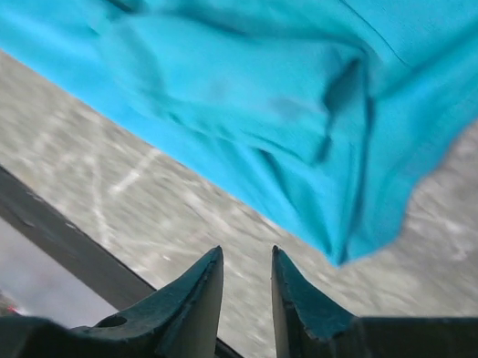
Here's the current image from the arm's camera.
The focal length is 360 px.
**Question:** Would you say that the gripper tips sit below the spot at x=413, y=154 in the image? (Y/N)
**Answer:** Y

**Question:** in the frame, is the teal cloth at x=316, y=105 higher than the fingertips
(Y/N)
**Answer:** Y

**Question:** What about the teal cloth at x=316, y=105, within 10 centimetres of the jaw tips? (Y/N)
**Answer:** Y

